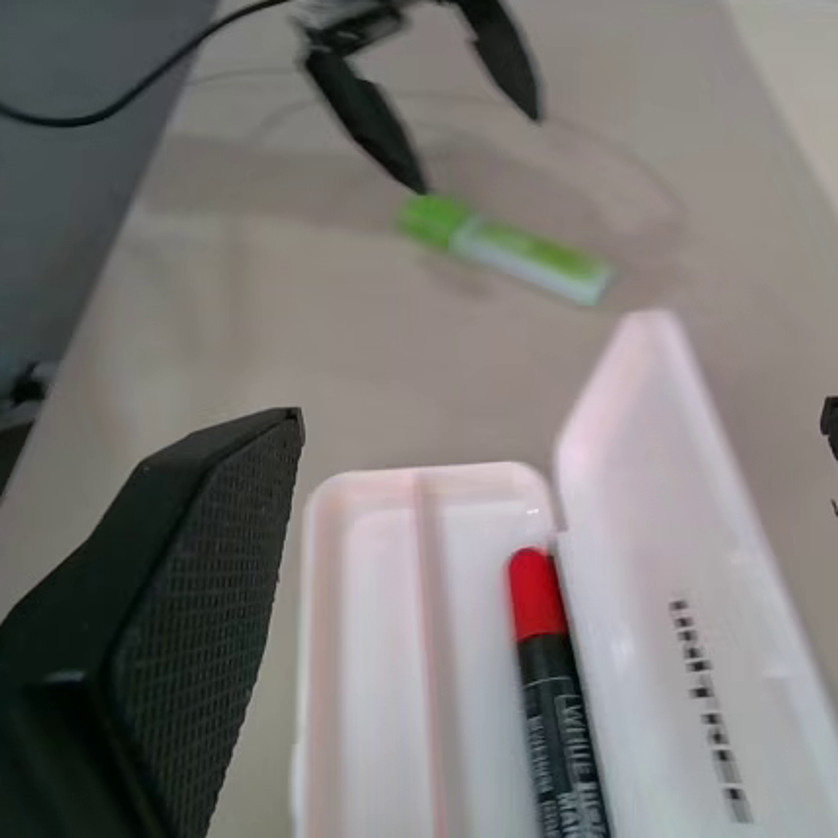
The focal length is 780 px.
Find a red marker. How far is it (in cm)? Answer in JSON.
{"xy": [551, 684], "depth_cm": 22.3}
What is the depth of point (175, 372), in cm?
30.8
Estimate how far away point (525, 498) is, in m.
0.271
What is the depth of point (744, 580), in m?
0.165
